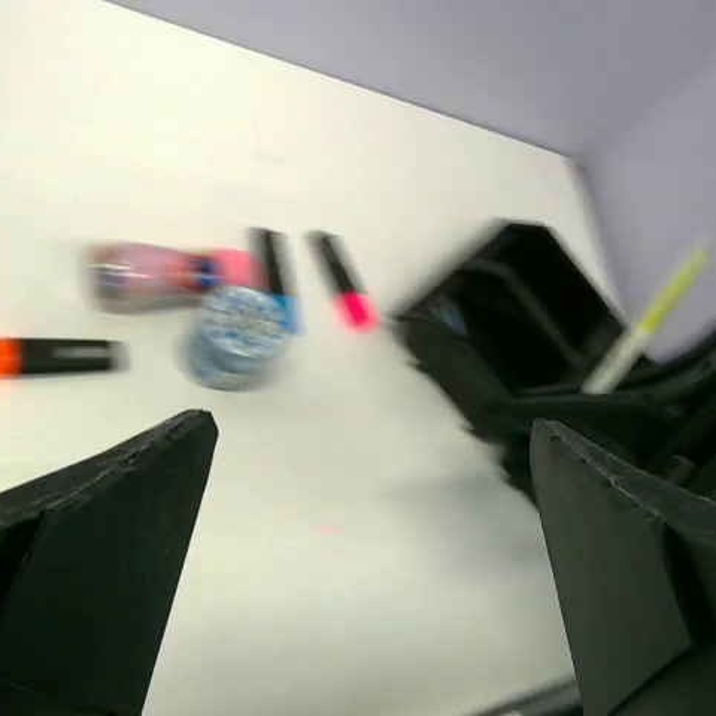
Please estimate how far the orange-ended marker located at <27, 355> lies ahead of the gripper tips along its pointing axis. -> 7.0 inches
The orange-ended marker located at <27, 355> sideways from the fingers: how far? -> Left: 9.8 inches
